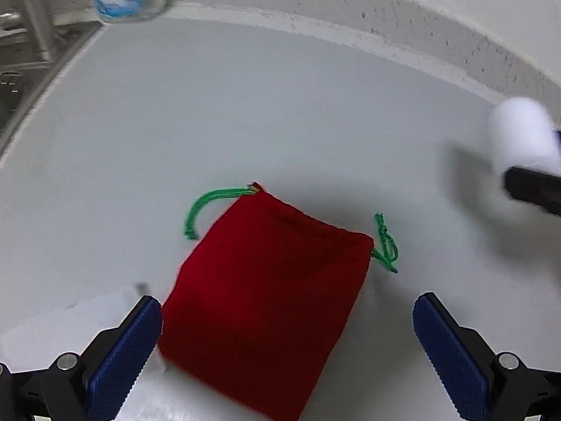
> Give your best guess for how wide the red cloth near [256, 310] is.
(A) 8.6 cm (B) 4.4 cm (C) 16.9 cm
(A) 8.6 cm
